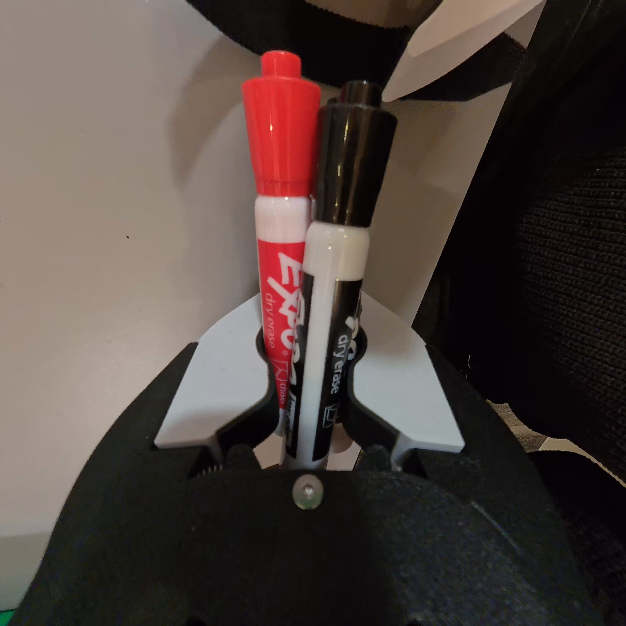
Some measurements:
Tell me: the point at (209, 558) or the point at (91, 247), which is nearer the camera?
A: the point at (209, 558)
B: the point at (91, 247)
A
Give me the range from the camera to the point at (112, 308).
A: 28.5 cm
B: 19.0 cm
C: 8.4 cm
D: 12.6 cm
D
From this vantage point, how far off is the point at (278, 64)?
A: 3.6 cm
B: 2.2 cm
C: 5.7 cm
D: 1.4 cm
C
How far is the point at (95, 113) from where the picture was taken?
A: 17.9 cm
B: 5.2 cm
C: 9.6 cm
C
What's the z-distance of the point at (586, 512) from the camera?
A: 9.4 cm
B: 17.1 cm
B
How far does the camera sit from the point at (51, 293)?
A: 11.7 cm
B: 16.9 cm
A
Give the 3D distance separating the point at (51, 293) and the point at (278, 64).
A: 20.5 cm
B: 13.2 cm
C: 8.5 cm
B
